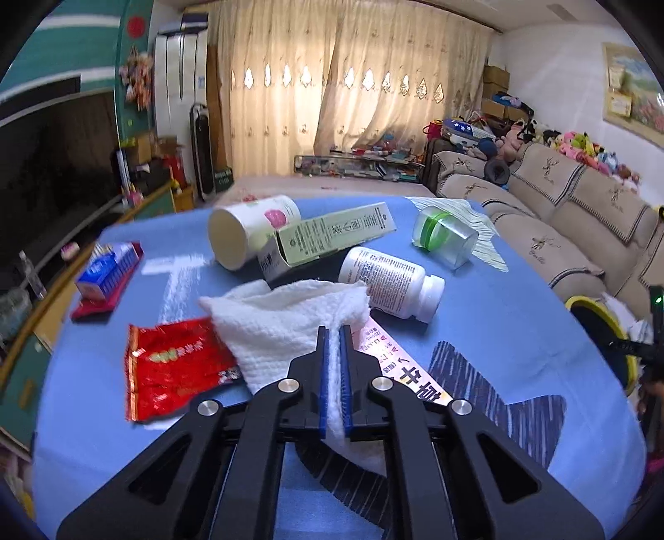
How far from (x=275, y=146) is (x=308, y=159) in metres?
0.42

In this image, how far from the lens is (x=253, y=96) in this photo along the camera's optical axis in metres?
2.08

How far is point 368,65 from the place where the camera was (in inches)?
76.28

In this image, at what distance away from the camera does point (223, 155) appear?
2.31m

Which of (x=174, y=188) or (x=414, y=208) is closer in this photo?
(x=414, y=208)

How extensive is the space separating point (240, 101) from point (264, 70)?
1.377 feet

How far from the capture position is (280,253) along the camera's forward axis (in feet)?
0.60

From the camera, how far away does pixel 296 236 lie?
18.9 cm

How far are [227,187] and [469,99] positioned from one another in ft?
9.14

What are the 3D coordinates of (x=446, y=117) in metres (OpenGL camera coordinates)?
(1.293, 1.730, -2.225)

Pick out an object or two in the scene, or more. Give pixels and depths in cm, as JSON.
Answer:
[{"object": "blue tablecloth", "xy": [515, 316], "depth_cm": 22.0}, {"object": "red snack wrapper", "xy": [174, 366], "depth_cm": 15.0}, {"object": "white paper towel", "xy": [286, 320], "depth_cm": 13.4}, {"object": "green carton", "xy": [332, 239], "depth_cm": 20.3}, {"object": "tipped paper cup", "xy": [249, 233], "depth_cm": 21.0}, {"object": "white pill bottle", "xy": [390, 283], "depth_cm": 19.4}]

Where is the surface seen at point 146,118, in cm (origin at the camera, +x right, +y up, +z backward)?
(-168.7, 143.1, -156.0)

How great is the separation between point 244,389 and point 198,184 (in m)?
2.38

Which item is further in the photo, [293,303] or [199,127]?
[199,127]

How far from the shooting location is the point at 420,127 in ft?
7.68

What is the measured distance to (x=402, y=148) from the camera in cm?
242.2

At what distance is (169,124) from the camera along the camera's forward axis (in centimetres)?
166.9

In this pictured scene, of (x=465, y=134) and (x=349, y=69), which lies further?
(x=349, y=69)
